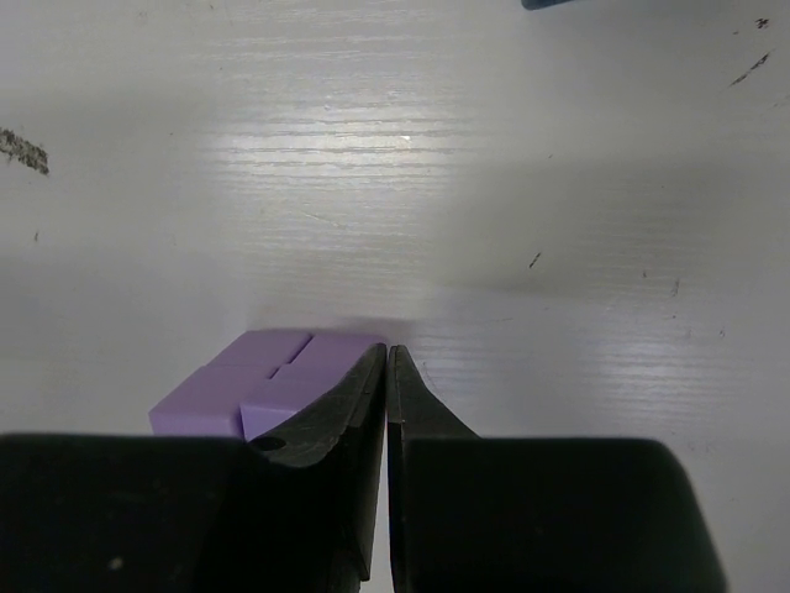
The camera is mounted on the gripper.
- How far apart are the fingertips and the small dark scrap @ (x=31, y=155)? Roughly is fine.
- about 16 cm
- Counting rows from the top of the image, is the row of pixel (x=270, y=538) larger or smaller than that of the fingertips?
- larger
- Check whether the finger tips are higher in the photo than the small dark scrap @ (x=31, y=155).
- no
